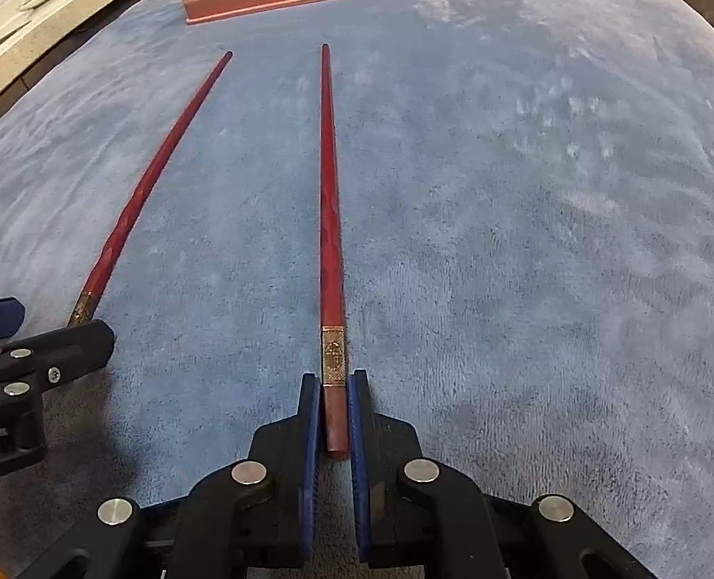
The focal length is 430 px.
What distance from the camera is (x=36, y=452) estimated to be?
8.4cm

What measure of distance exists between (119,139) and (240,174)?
0.354ft

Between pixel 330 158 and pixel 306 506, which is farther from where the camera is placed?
pixel 330 158

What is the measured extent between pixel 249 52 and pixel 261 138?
110 mm

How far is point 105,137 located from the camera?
9.01 inches

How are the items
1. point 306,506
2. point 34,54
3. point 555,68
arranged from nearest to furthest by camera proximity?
point 306,506
point 555,68
point 34,54

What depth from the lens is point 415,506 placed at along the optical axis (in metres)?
0.069

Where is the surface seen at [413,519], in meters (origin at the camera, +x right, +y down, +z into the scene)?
(0.010, 0.039, 0.066)

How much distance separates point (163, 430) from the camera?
0.408ft

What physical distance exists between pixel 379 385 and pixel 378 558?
6.5 centimetres

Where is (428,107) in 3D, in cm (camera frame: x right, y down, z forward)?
(3.5, -8.6, 19.3)

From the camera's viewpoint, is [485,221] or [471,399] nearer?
[471,399]

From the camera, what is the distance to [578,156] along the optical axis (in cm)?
16.3

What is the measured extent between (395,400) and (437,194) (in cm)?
8.1

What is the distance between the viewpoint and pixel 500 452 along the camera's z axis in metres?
0.109

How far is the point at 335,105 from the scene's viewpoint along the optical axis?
20.3 centimetres

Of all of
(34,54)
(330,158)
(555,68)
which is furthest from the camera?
(34,54)

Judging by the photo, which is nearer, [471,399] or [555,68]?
[471,399]

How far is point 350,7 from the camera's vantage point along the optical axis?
0.283 m

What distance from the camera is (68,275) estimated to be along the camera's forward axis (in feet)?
0.551

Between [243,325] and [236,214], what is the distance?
0.053 m

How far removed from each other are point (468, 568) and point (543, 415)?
0.234ft

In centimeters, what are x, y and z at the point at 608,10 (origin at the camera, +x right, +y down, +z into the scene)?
(20.4, -21.9, 24.9)
